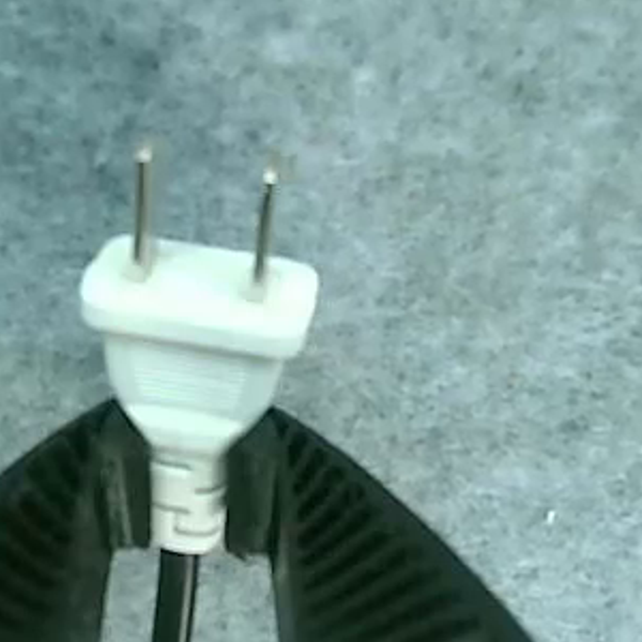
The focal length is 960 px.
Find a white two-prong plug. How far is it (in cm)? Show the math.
Position in the image: (202, 324)
Opposite edges: (82, 301), (276, 381)
Apparent span = √((276 - 82)² + (381 - 301)²) = 210 px
Physical span ≈ 2.4 cm
Depth = focal length · physical span / apparent span = 960 · 2.4 / 210 = 11.0 cm
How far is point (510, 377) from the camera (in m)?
0.148
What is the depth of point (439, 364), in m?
0.147
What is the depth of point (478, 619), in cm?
8.8
